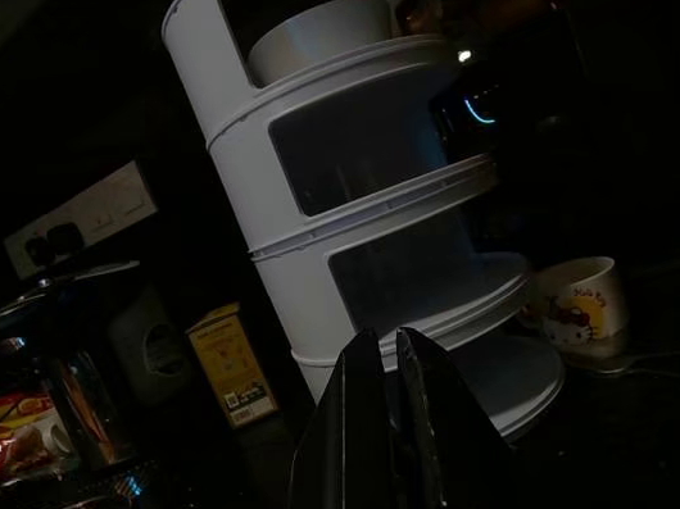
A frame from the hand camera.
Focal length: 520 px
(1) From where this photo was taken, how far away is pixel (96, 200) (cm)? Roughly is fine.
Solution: 80 centimetres
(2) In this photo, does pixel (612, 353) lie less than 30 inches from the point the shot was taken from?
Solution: Yes
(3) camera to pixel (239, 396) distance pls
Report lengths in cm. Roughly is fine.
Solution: 67 centimetres
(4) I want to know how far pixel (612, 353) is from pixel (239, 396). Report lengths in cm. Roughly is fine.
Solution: 44 centimetres
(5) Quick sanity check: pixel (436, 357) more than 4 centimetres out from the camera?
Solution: Yes
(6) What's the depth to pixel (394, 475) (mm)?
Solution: 70 millimetres
